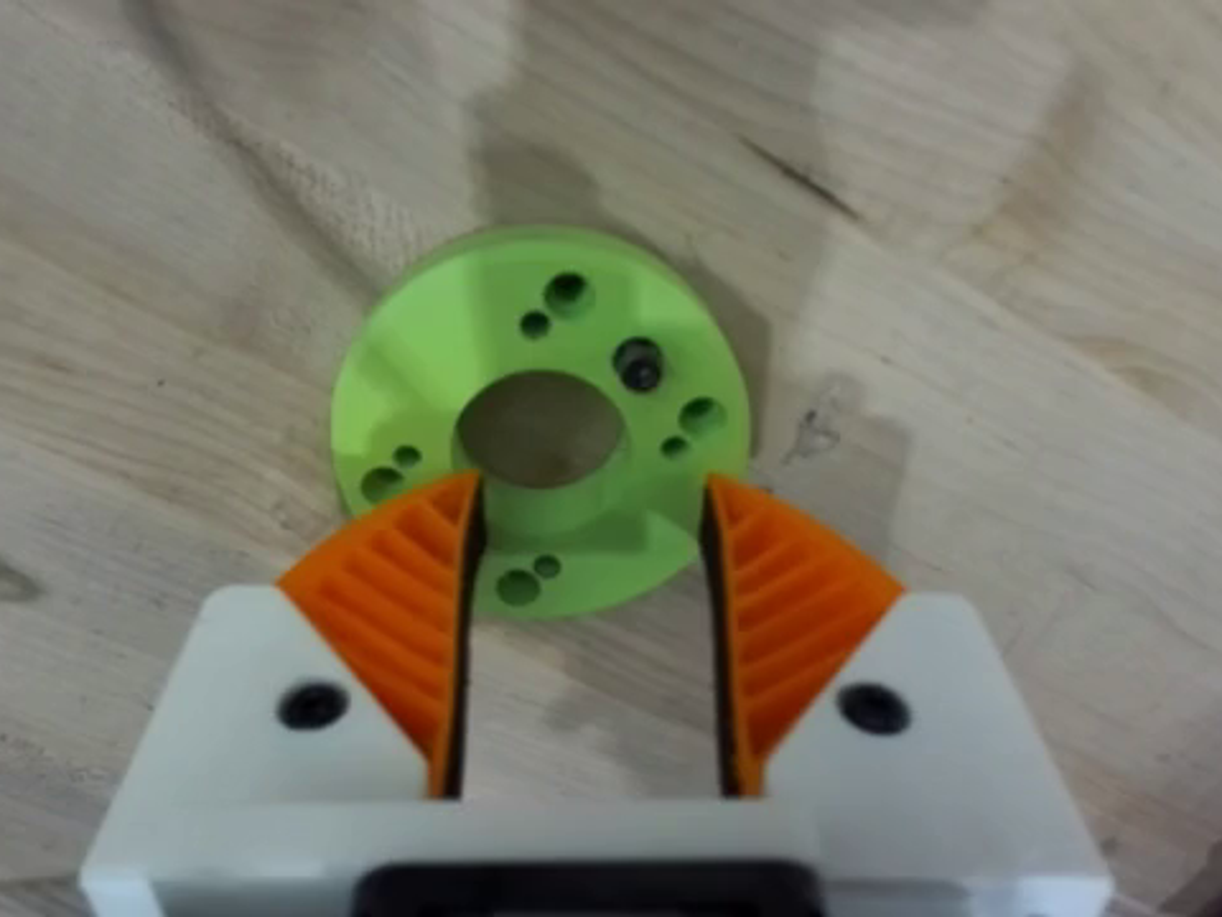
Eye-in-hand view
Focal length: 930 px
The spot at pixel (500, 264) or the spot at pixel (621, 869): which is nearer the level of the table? The spot at pixel (500, 264).
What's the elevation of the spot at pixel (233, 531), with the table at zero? 0 millimetres.
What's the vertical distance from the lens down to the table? 194 millimetres.
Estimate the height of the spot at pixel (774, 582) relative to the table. 98 millimetres.
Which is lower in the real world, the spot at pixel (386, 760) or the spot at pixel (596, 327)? The spot at pixel (596, 327).
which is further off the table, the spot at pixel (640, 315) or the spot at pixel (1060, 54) The spot at pixel (640, 315).
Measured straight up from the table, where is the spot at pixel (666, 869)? 145 millimetres.
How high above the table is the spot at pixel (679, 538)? 23 millimetres.
